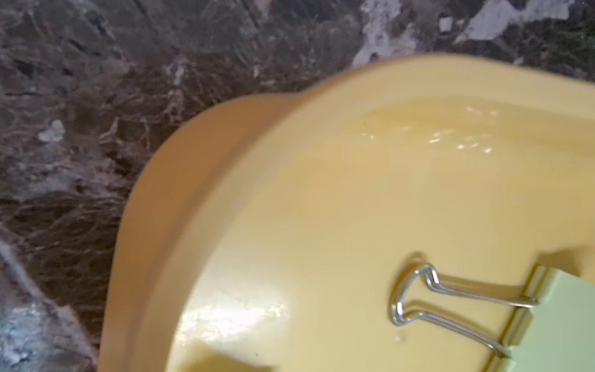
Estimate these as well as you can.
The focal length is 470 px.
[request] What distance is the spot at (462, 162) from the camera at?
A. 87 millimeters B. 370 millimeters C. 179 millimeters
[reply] C.
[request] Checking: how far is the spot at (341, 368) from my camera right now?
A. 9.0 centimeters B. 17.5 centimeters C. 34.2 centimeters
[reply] B.
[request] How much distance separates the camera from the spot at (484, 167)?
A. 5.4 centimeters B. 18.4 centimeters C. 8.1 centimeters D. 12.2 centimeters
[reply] B.
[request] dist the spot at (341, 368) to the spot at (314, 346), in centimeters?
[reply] 1.6 centimeters
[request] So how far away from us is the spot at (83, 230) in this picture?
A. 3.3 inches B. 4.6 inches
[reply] B.
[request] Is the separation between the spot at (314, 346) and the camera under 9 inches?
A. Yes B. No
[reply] A.
